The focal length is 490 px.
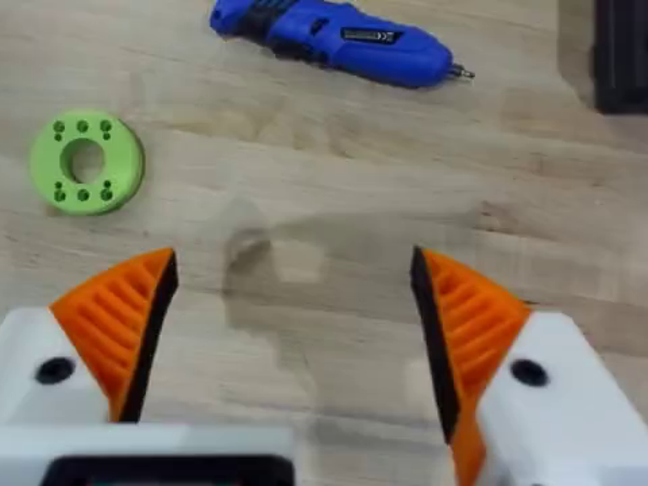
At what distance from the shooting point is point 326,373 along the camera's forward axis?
438 mm

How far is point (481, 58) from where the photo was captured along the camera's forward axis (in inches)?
18.05

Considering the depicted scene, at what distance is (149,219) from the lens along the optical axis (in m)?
0.421

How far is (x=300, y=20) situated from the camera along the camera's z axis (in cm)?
40.2

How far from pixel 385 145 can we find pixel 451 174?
65mm

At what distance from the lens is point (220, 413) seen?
1.398 ft

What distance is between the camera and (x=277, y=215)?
17.11 inches

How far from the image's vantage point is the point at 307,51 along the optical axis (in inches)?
16.39

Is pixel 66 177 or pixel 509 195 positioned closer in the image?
pixel 66 177

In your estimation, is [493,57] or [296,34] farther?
[493,57]

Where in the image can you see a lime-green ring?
(85, 162)

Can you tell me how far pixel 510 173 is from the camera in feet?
1.508

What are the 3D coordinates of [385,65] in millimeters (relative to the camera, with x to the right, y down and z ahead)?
(51, -148, 415)

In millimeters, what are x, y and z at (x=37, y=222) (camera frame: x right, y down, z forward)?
(-248, -18, 410)

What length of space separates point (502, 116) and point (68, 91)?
1.273ft

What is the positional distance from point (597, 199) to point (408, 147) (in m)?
0.180

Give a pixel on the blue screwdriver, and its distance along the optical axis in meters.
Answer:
(335, 41), 0.404 meters

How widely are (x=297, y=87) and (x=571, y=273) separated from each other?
29.9cm
